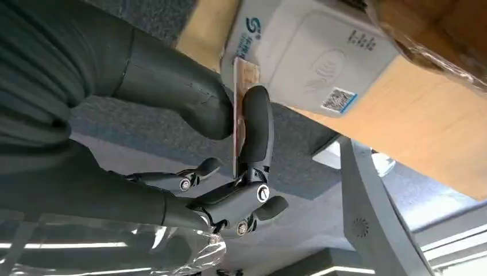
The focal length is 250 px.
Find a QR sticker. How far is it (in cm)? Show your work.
Location: (339, 100)
Edges: (331, 110), (346, 90)
Size in the image = √((346 − 331)² + (110 − 90)²) = 25 px
True size ≈ 2.1 cm
Depth = focal length × true size ÷ size in the image = 250 × 2.1 ÷ 25 = 21.0 cm
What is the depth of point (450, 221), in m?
2.651
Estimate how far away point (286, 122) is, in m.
1.316
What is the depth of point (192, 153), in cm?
145.7
